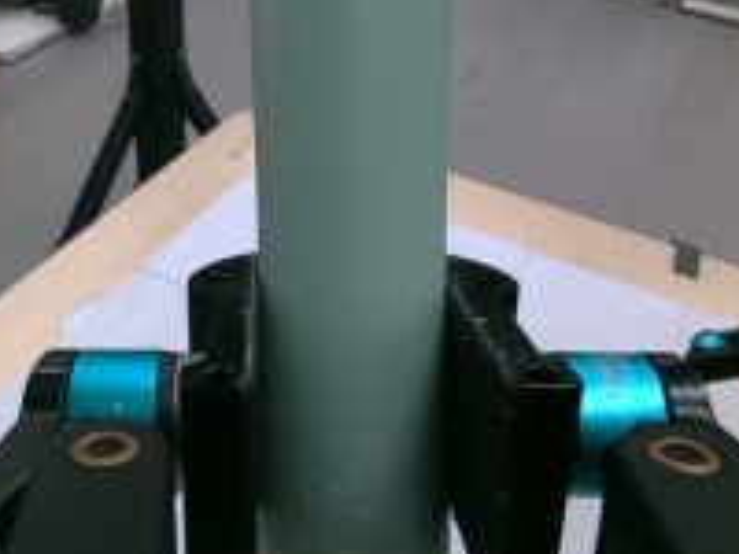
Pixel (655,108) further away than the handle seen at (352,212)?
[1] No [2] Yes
2
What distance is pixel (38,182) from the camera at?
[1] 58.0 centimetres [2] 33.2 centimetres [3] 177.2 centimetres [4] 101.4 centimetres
3
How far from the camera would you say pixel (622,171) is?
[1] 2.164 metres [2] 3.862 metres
1
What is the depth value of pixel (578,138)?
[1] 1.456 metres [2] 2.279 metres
2
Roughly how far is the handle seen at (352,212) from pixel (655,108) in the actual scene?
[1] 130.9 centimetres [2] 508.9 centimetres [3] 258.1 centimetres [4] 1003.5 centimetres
3
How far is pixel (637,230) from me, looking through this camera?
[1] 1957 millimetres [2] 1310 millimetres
1
